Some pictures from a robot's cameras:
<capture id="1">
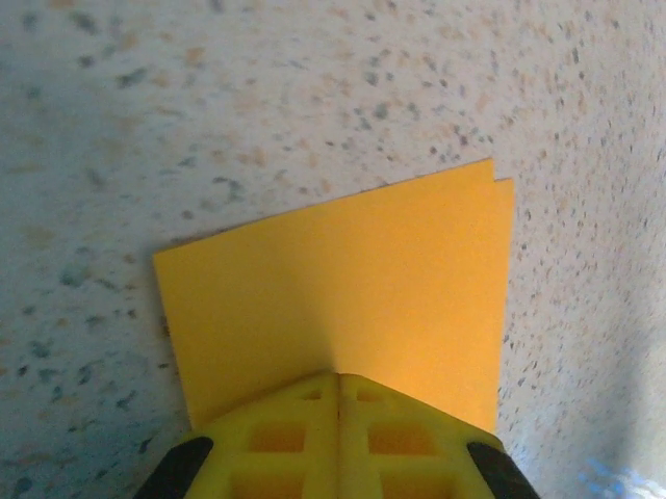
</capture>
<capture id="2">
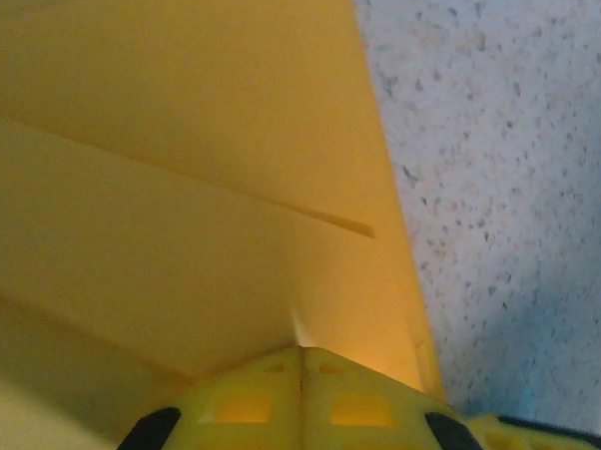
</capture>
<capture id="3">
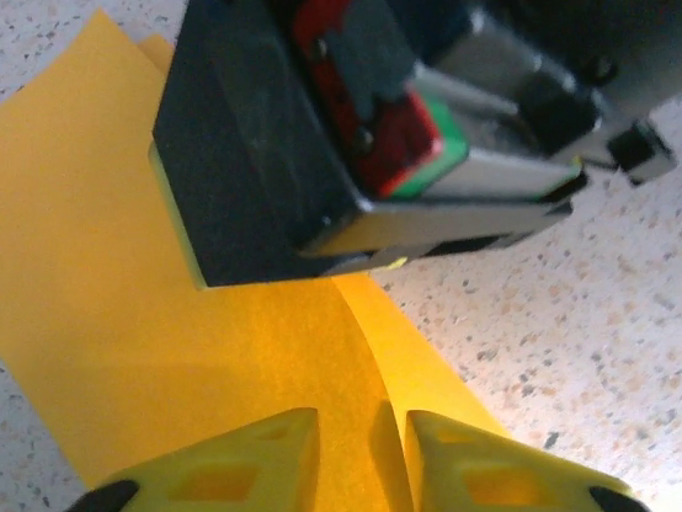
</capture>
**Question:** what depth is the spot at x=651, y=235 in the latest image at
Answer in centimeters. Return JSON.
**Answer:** {"estimate_cm": 14.6}

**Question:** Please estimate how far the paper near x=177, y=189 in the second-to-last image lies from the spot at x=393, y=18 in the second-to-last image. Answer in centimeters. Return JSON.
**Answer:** {"estimate_cm": 6.3}

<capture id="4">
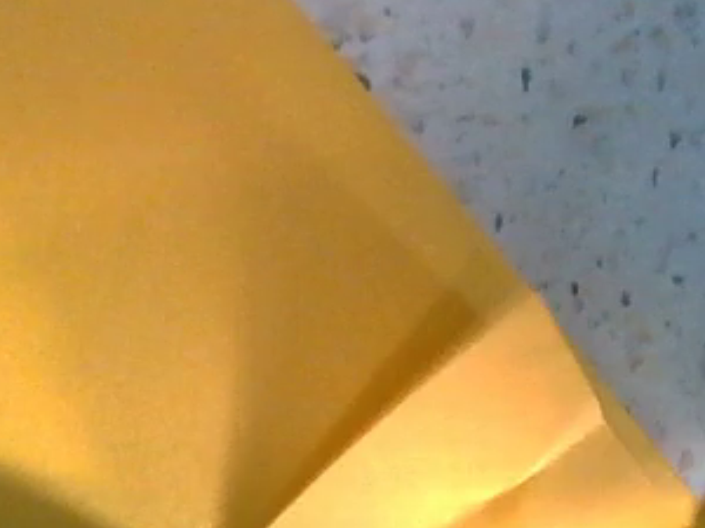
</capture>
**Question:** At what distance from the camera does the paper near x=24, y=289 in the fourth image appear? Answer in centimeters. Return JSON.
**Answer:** {"estimate_cm": 7.7}

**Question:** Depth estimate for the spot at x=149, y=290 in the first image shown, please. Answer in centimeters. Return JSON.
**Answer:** {"estimate_cm": 6.5}

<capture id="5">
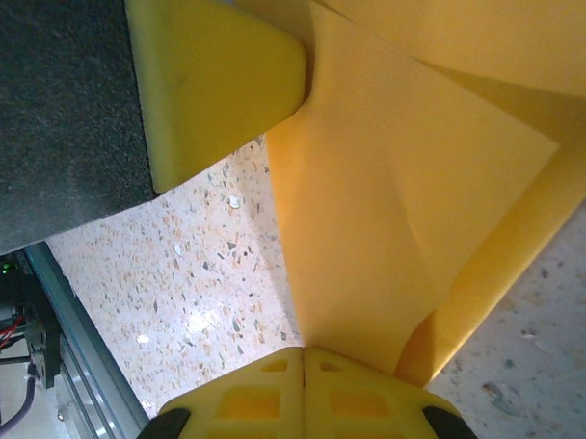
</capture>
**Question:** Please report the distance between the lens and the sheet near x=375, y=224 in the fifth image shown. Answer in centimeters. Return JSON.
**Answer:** {"estimate_cm": 7.4}

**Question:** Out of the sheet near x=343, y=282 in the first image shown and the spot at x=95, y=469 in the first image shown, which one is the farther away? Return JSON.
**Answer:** {"estimate": "sheet near x=343, y=282 in the first image shown"}

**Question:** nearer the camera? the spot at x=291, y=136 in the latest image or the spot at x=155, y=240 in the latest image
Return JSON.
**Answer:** {"estimate": "spot at x=291, y=136 in the latest image"}

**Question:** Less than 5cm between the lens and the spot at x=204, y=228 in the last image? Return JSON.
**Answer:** {"estimate": false}

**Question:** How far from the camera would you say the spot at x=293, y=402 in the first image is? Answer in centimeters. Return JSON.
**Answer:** {"estimate_cm": 7.6}

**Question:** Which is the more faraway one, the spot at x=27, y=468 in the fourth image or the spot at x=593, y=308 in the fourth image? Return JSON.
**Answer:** {"estimate": "spot at x=593, y=308 in the fourth image"}

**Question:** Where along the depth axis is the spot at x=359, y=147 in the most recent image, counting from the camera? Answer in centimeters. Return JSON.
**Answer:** {"estimate_cm": 7.4}

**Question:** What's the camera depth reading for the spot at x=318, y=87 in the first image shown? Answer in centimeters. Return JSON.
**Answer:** {"estimate_cm": 7.6}

